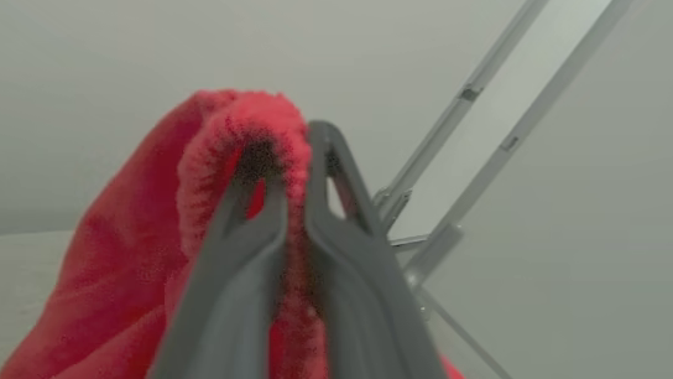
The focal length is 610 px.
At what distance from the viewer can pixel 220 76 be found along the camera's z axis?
73.1cm

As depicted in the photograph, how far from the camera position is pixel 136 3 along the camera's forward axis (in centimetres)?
61.1

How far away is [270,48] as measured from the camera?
2.437ft

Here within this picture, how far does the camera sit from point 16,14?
557mm

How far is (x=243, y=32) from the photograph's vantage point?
2.298 feet

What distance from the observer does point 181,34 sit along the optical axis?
0.674 meters

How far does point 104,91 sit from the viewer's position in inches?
26.66

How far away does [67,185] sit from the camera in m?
0.745

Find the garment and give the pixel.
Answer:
(104, 364)
